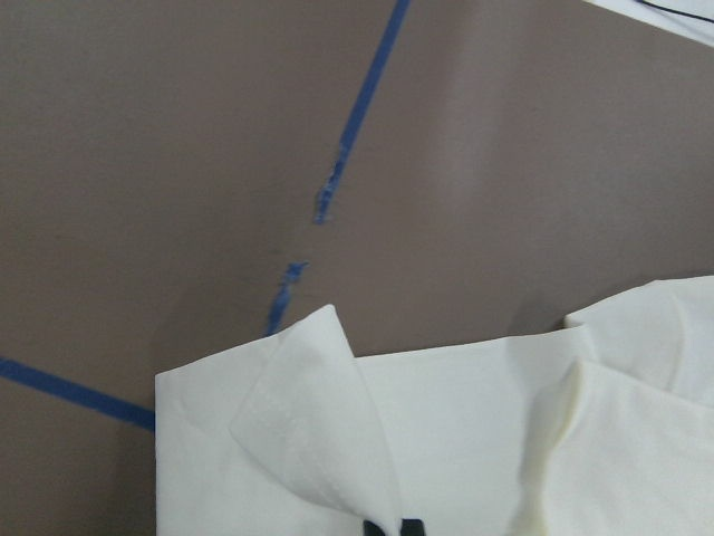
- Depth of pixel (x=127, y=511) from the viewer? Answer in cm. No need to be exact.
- around 28cm
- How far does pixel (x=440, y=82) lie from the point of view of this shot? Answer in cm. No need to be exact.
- around 38cm
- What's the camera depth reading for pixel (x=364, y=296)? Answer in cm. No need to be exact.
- around 33cm
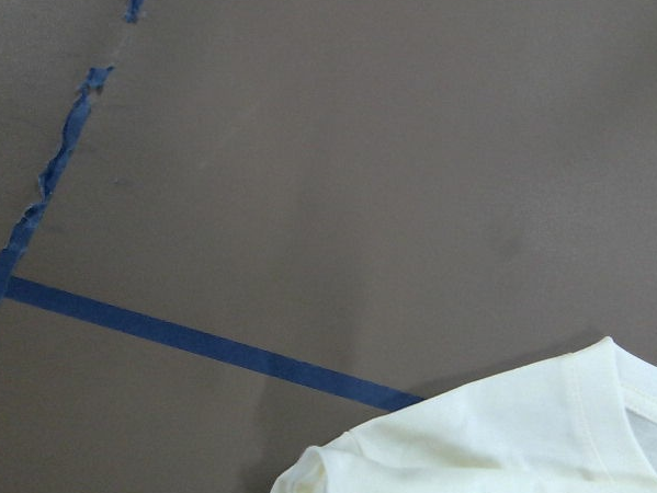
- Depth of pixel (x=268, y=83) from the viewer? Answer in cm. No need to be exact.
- around 26cm
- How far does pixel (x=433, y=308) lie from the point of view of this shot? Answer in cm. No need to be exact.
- around 24cm
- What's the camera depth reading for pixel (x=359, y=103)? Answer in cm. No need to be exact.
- around 27cm
